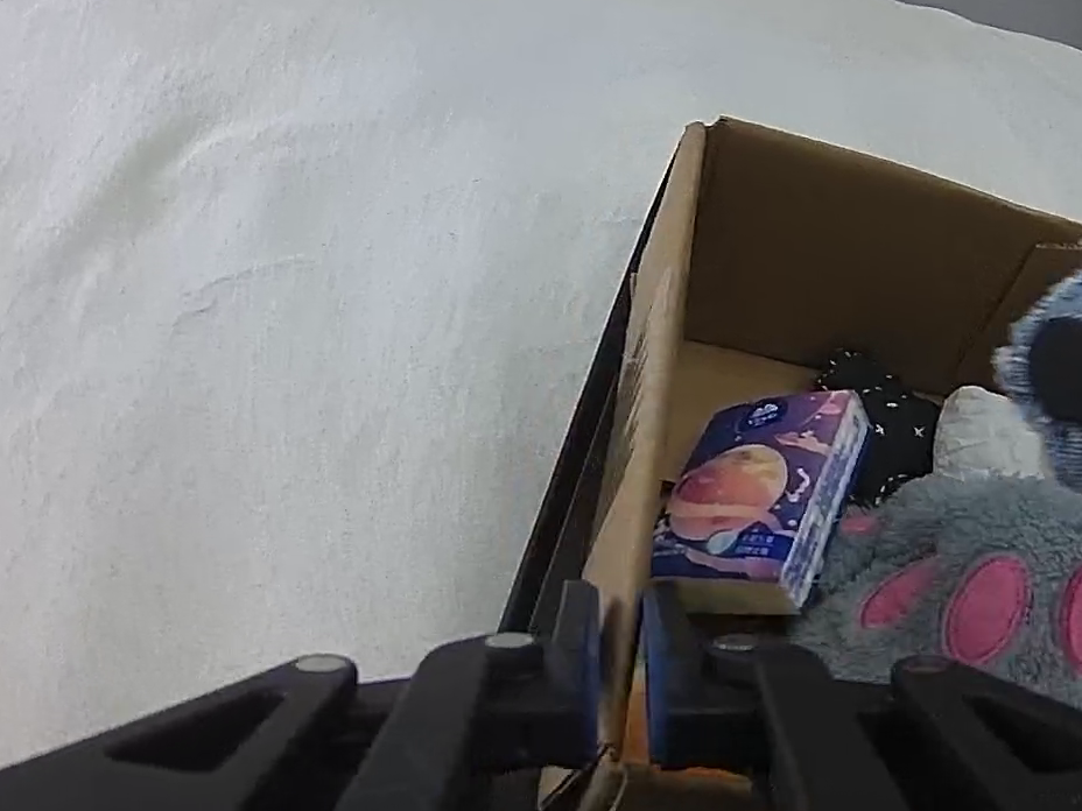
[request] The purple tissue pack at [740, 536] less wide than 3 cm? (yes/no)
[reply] No.
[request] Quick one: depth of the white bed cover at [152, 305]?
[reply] 32.5 cm.
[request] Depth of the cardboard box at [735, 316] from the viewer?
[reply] 31.5 cm.
